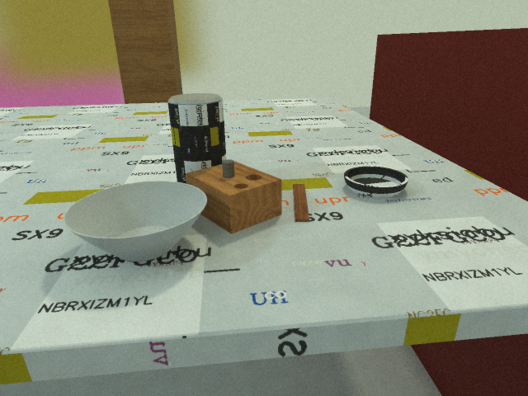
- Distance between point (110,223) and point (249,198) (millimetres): 141
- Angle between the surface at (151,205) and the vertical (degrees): 40
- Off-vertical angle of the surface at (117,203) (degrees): 38
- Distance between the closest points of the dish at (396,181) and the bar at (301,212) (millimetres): 53
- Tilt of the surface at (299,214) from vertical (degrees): 89
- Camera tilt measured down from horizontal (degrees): 23
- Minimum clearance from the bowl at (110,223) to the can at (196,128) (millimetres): 54
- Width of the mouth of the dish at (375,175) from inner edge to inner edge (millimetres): 74
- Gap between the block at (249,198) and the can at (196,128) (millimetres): 4
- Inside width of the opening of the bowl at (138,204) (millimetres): 123
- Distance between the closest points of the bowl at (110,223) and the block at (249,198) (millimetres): 15
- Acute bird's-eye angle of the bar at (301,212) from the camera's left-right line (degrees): 87
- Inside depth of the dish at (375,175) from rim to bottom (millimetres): 14
